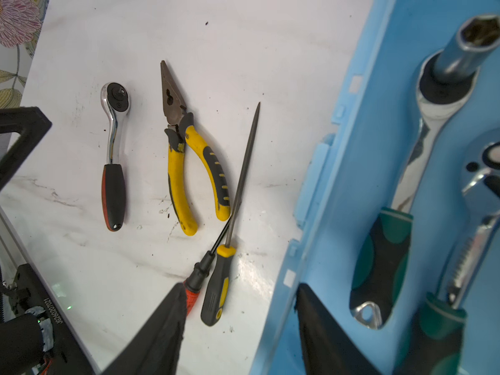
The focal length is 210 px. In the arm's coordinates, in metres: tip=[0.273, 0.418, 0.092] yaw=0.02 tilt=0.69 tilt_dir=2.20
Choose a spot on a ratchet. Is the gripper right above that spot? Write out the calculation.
Ratchet: pixel (114, 94)
Spot straight below the gripper: (279, 254)
Gap right in the picture ≈ -0.167 m
Gap up in the picture ≈ 0.142 m
Picture right, in the arm's axes = (cos(yaw), sin(yaw)) = (cos(0.02), sin(0.02)) = (1.000, 0.020)
Picture up, in the arm's axes = (-sin(yaw), cos(yaw)) = (-0.020, 1.000)
Move = gap right * picture right + gap up * picture up = -0.167 * (1.000, 0.020) + 0.142 * (-0.020, 1.000) = (-0.170, 0.139) m
Goal = tip + move = (0.273, 0.418) + (-0.170, 0.139) = (0.103, 0.557) m
Distance to move = sqrt((-0.170)^2 + 0.139^2) = 0.220 m
Lined up (within 0.02 m)? 0.220 >= 0.02, so no
